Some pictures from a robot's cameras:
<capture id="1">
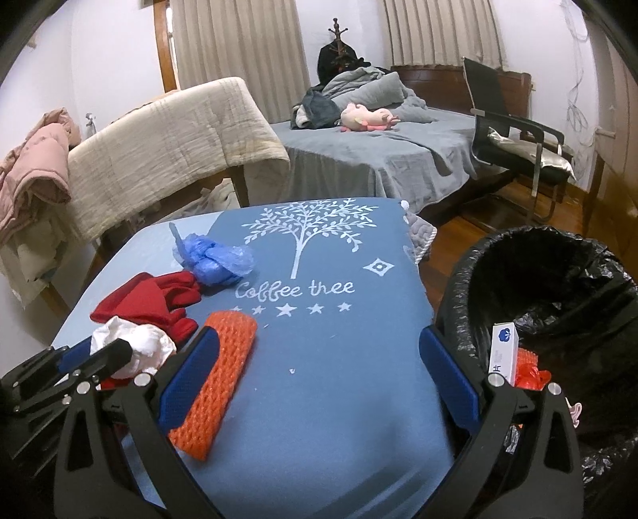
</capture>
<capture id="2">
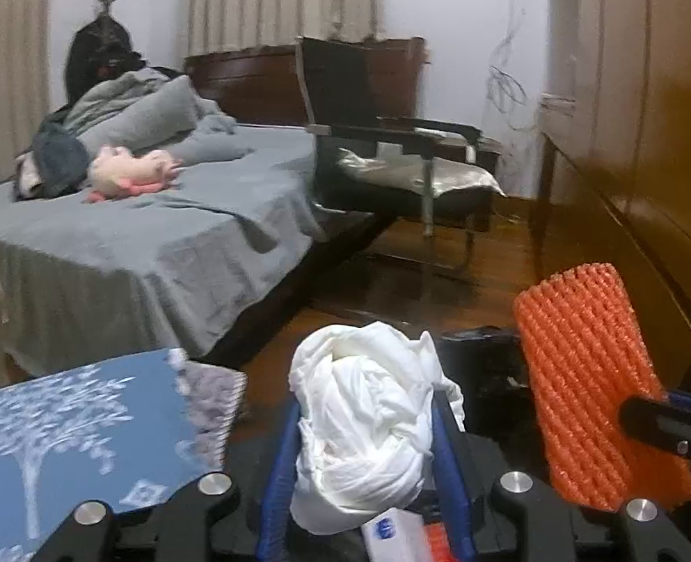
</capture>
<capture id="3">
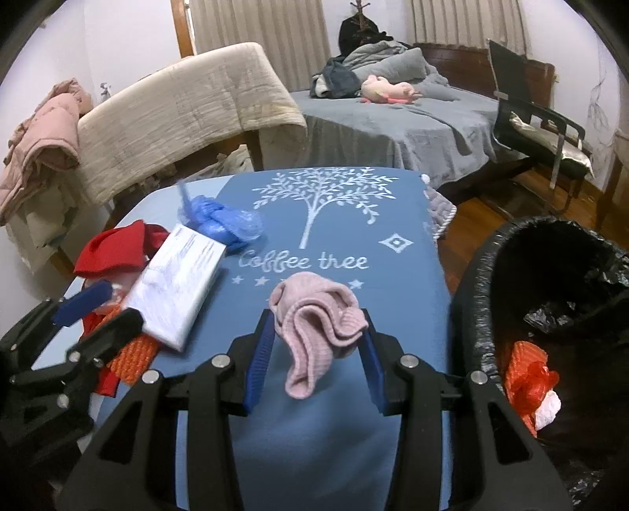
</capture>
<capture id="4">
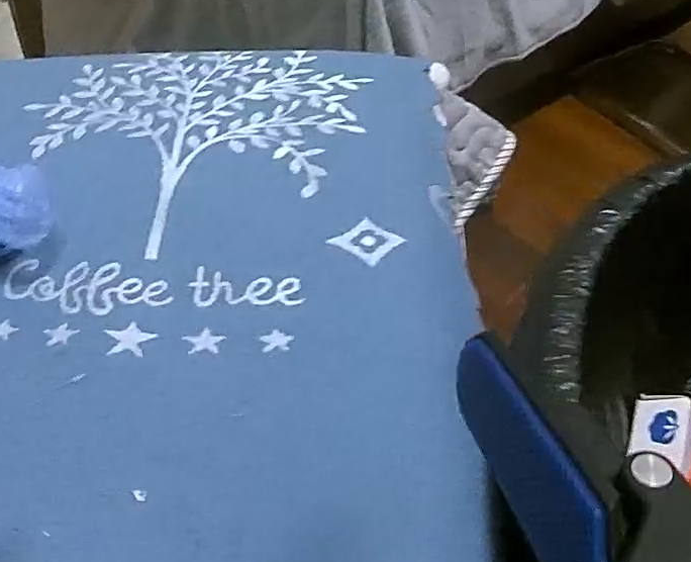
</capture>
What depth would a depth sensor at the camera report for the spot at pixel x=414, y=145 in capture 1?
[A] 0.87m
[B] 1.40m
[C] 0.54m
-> [A] 0.87m
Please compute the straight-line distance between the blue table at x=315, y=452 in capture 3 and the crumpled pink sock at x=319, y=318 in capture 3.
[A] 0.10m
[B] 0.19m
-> [A] 0.10m
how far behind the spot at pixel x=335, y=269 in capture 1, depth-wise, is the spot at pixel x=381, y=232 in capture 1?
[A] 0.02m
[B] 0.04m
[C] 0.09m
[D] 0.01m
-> [B] 0.04m
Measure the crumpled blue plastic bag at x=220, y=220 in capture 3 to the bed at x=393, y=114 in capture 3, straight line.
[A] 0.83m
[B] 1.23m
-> [A] 0.83m
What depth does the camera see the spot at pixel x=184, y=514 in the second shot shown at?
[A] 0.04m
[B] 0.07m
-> [B] 0.07m
